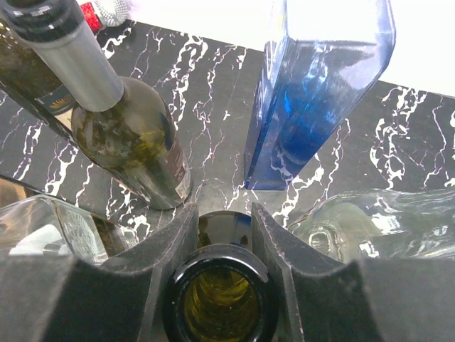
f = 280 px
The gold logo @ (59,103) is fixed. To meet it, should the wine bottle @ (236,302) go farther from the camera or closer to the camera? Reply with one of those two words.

farther

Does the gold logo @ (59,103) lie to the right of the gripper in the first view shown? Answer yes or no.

no

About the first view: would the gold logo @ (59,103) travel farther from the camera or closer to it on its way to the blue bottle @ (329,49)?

closer

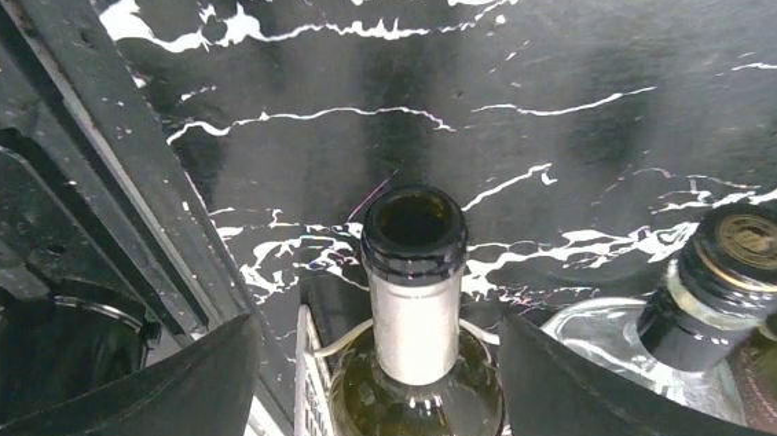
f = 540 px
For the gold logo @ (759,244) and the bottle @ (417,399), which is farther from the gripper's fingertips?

the gold logo

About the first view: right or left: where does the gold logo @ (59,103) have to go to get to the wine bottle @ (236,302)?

right

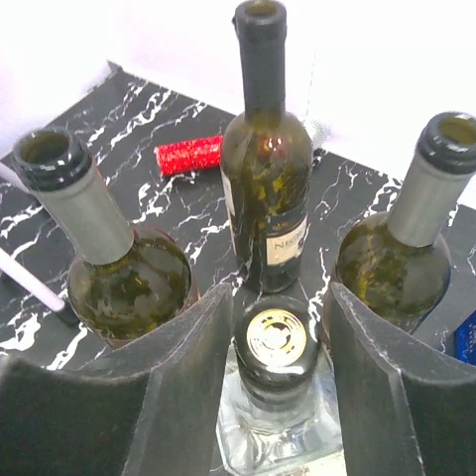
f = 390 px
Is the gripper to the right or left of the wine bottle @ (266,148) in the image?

right

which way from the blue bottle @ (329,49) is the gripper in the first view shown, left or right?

left

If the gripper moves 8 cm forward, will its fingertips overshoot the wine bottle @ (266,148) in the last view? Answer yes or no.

no

